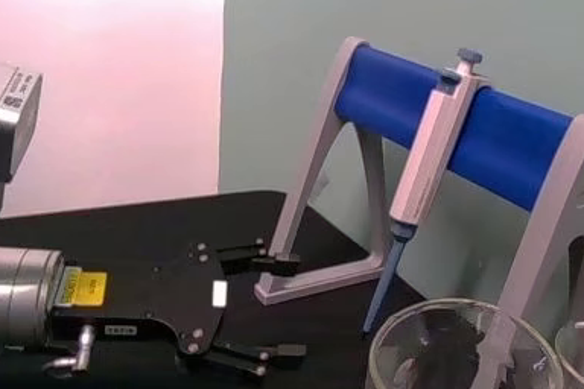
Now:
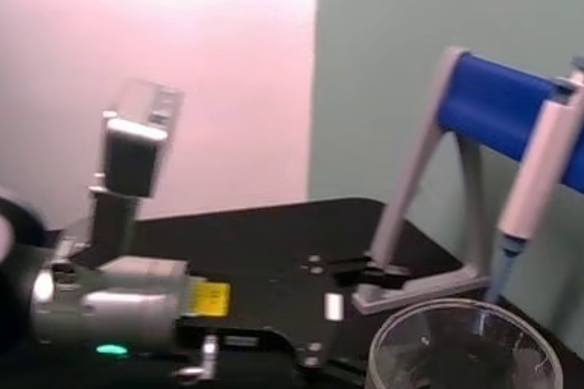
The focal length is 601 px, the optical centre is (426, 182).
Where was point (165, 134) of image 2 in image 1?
[19, 116]
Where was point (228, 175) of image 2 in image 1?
[132, 171]
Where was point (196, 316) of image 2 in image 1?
[71, 307]
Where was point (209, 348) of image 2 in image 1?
[85, 339]
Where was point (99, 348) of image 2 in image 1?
out of view
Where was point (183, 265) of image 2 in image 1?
[56, 254]
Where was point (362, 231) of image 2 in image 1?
[268, 225]
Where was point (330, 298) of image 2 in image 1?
[217, 285]
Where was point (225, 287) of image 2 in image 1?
[104, 277]
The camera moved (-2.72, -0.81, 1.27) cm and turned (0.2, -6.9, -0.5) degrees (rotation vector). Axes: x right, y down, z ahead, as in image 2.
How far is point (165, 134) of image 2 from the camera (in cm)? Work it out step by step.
In image 1: (19, 116)
Lens distortion: small
Corrected for the turn = (19, 116) rotated by (-0.2, 6.9, 0.5) degrees = (118, 120)
Disparity in x = 118 - 165 = -47 px
Pixels from centre = 118 - 426 = -308 px
Depth = (focal length * move right - pixels from centre * move ahead) / disparity = (601 * (-2.72) - (-308) * 1.27) / (-47) = (-1634.72 - (-391.16)) / (-47) = -1243.56 / (-47) = 26.5 cm
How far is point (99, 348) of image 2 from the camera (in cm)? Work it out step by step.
In image 1: out of view, so can't triangulate
Depth: about 34.8 cm
